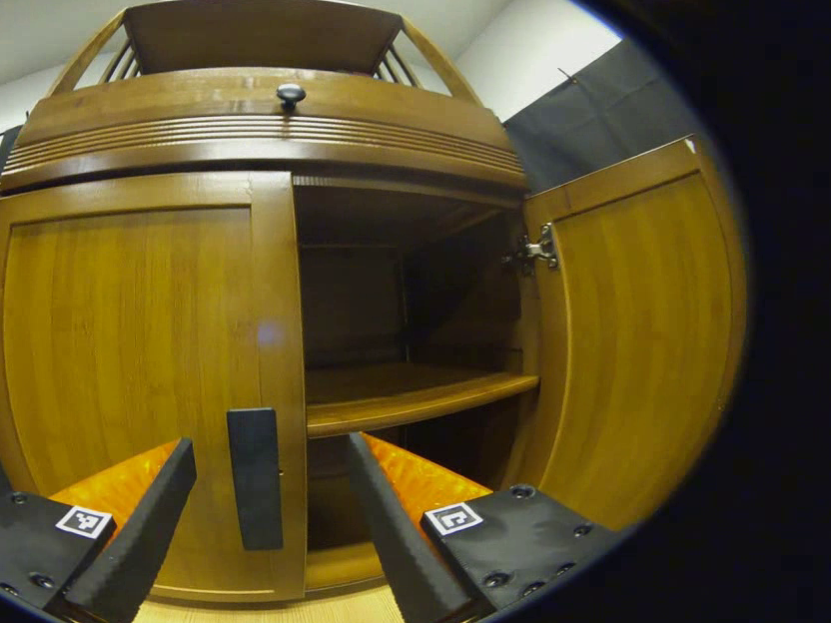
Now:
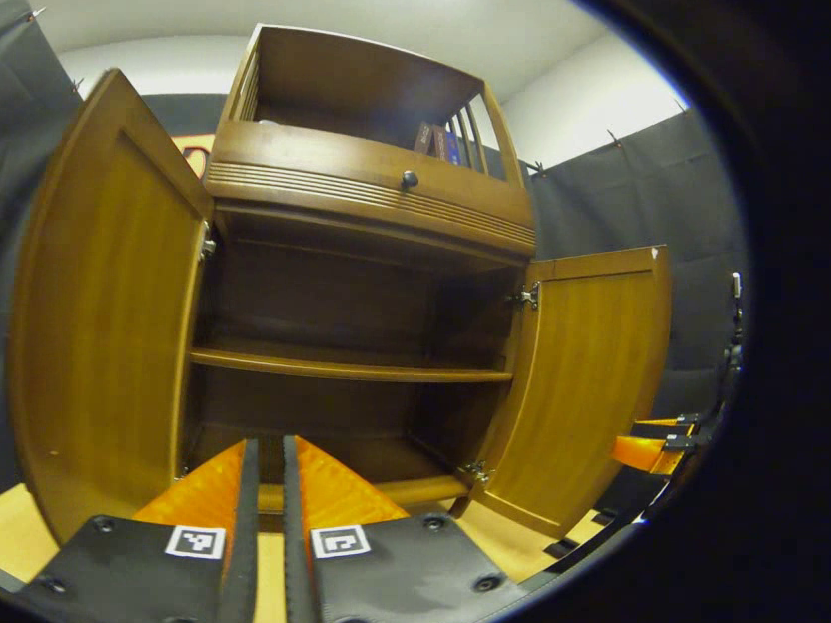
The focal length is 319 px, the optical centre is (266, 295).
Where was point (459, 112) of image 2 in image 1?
[385, 57]
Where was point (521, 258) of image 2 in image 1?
[511, 193]
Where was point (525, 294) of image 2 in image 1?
[532, 247]
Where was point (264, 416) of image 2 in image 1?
hidden
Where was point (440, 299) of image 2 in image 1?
[411, 282]
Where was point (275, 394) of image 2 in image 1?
hidden
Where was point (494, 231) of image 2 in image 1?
[460, 157]
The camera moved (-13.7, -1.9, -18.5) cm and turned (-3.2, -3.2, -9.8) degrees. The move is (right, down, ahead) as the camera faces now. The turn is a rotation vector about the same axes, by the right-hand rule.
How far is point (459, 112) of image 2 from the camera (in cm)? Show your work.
Same point in image 1: (385, 57)
Lens distortion: too large to triangulate
Depth ≈ 63.3 cm
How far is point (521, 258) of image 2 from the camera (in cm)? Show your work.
Same point in image 1: (511, 193)
Lens distortion: too large to triangulate
Depth ≈ 43.0 cm
